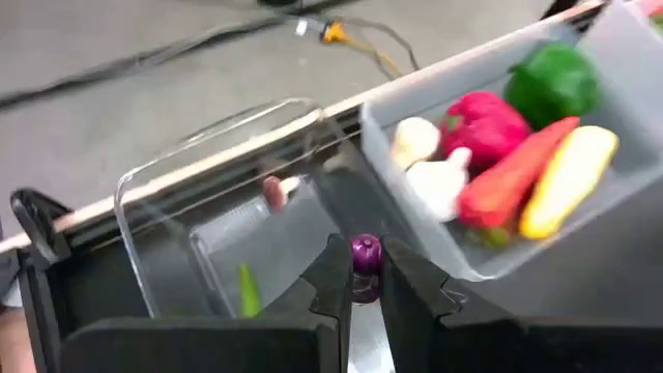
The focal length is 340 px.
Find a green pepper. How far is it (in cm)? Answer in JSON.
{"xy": [554, 84], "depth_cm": 32.4}
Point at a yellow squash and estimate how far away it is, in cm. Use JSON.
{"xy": [566, 178], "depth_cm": 28.3}
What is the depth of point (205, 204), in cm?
32.3
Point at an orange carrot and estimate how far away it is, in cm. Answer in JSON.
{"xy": [509, 181], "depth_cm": 28.1}
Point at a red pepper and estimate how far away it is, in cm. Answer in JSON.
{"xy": [484, 124], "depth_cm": 30.5}
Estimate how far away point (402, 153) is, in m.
0.331
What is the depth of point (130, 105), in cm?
136.5
